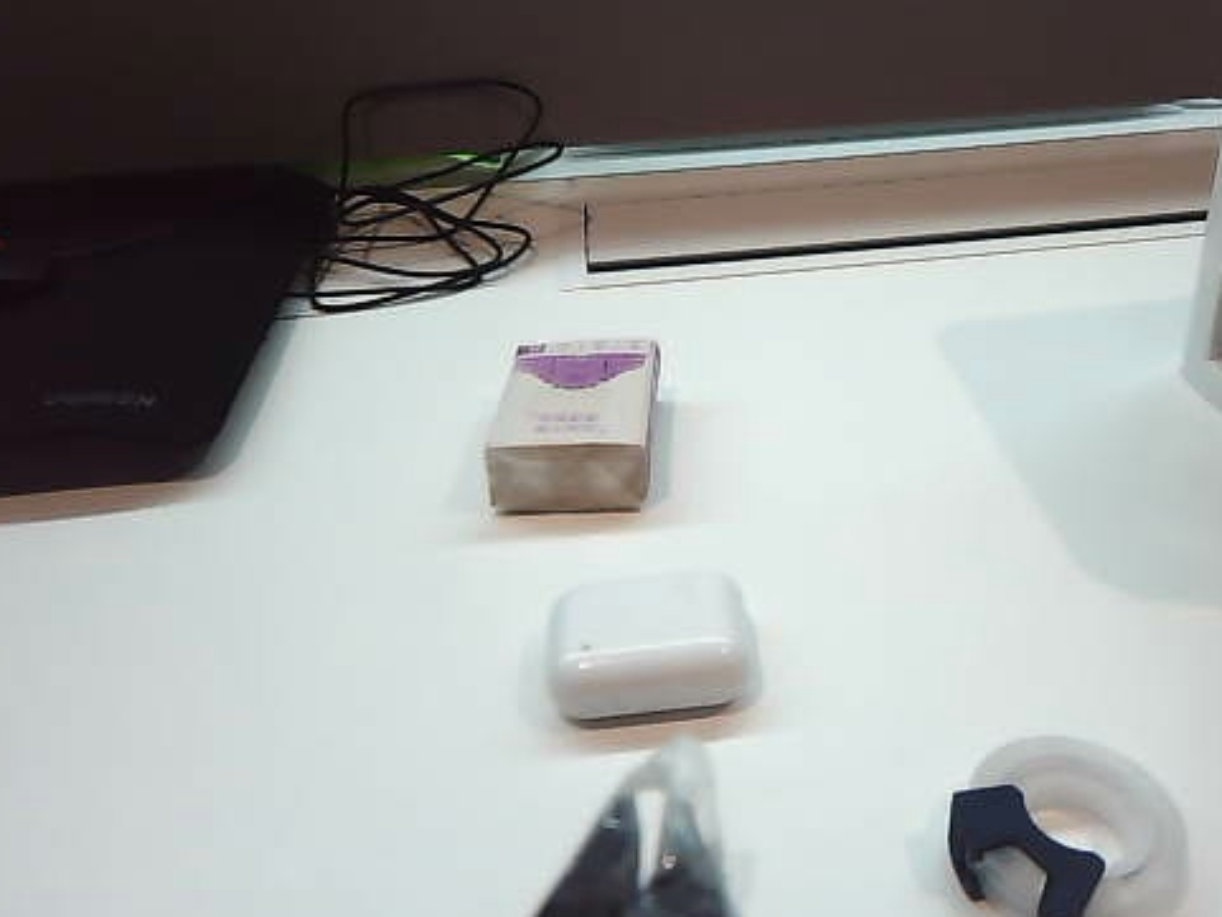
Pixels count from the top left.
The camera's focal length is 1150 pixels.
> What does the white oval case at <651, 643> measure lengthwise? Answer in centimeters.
5.5 centimeters
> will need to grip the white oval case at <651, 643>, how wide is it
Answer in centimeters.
3.9 centimeters
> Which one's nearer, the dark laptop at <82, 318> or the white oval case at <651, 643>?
the white oval case
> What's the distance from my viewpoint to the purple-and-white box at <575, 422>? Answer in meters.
0.386 meters
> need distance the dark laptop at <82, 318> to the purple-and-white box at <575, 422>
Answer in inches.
9.2 inches
